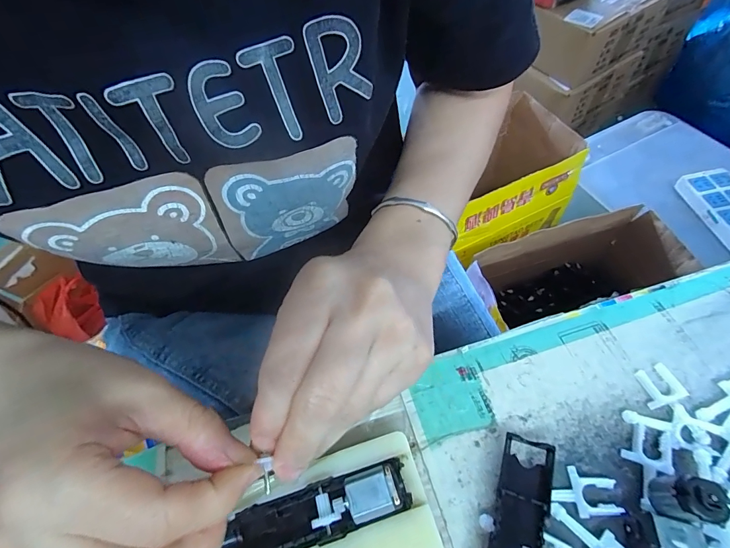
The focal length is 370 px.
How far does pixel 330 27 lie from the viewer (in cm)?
15.8

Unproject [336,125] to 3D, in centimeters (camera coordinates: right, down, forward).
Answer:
(-1.4, -7.3, 18.3)

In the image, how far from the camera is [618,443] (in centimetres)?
19.6

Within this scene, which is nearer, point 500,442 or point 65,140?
point 65,140

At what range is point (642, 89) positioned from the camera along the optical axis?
1270 millimetres

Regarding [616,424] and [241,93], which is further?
[616,424]

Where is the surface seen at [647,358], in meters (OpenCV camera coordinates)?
(0.163, 0.049, 0.216)

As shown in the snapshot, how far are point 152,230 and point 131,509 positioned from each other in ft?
0.429

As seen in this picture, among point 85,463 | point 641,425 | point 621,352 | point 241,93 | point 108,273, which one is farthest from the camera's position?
point 108,273

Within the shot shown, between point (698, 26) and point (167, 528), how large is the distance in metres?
1.747

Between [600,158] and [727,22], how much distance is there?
2.399 ft

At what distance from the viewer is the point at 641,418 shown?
0.198 meters

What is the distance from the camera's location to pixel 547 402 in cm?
21.0

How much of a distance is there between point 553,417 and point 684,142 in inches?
37.03

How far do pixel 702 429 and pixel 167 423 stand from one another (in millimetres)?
254

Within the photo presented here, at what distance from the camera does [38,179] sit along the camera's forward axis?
160 mm

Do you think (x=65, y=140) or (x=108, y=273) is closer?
(x=65, y=140)

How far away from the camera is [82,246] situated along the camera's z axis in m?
0.189

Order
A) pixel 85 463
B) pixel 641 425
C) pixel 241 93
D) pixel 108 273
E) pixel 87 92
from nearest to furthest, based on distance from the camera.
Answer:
1. pixel 85 463
2. pixel 87 92
3. pixel 241 93
4. pixel 641 425
5. pixel 108 273

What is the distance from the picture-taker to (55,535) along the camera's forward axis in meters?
0.113

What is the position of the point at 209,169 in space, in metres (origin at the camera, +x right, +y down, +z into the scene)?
(-0.076, -0.051, 0.183)

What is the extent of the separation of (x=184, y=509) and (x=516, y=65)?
0.883 ft

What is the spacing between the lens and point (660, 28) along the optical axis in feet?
3.488
